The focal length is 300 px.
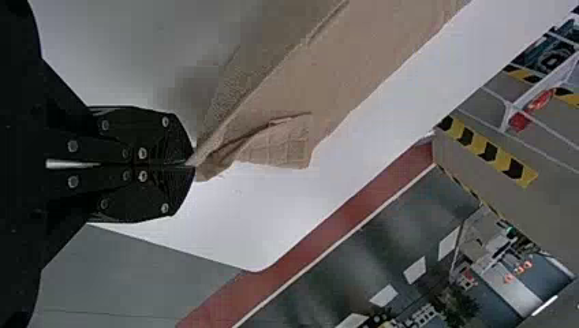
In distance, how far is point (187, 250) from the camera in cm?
46.9

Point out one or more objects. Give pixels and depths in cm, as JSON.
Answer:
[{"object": "towel", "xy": [273, 137], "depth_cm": 39.2}]

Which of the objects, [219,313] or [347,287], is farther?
[347,287]

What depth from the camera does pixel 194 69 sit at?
0.29 metres

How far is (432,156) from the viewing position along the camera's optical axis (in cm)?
288.6

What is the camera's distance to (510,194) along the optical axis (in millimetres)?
2159

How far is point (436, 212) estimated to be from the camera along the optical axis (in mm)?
4389

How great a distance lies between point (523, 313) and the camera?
10.13 metres

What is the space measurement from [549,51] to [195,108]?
284.6 centimetres

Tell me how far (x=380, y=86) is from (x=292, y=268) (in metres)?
2.67

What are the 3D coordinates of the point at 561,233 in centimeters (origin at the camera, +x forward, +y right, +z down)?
(194.8, 177.4, 46.5)

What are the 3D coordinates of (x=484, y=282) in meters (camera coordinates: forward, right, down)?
(11.448, 7.410, 4.655)

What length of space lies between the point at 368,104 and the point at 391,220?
3338 millimetres

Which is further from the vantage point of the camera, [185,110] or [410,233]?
[410,233]

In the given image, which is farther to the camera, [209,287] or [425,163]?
[425,163]

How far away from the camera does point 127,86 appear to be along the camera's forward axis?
27.1cm

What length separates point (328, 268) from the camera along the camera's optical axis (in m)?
3.44

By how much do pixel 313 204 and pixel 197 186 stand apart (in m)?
0.26
